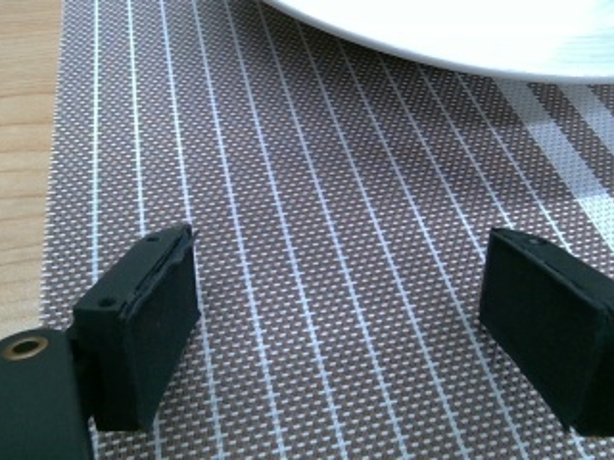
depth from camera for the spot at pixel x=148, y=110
13.7 centimetres

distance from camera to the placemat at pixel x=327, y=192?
12.3 centimetres

